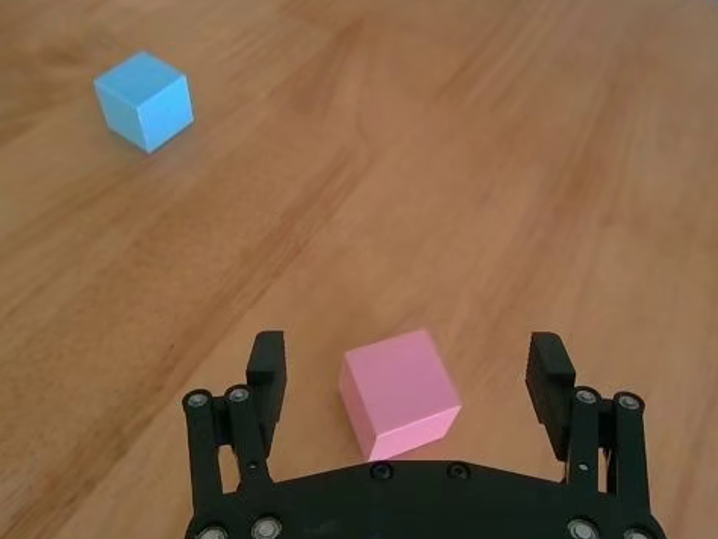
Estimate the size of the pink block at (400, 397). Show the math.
Real size ≈ 3.7 cm
Endpoints: (380, 341), (418, 446)
Size in pixels = √((418 - 380)² + (446 - 341)²) = 112 px
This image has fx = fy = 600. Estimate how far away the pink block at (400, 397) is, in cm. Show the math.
Depth = focal length · real size / size in pixels = 600 · 3.7 / 112 = 19.8 cm
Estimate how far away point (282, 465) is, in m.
0.205
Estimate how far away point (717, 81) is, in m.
0.377
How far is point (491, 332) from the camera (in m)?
0.246
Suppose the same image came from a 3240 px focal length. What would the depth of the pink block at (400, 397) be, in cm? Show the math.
Depth = focal length · real size / size in pixels = 3240 · 3.7 / 112 = 107.0 cm
